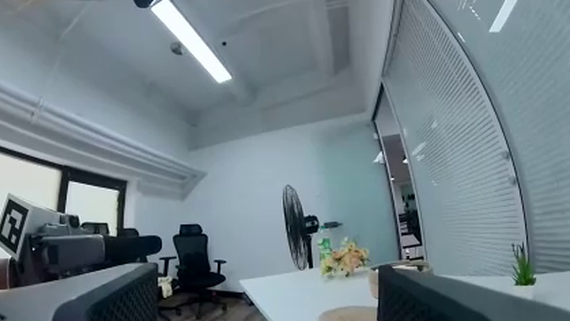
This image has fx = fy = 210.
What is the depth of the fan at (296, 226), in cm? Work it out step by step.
True size ~ 28.6 cm
Edges: (285, 228), (318, 223)
Apparent size = sqrt((318 - 285)**2 + (228 - 223)**2) = 33 px
Distance from the camera = focal length * true size / apparent size = 210 * 28.6 / 33 = 182.0 cm
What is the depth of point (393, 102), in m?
1.646
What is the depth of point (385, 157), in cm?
237.0
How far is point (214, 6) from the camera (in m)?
1.943
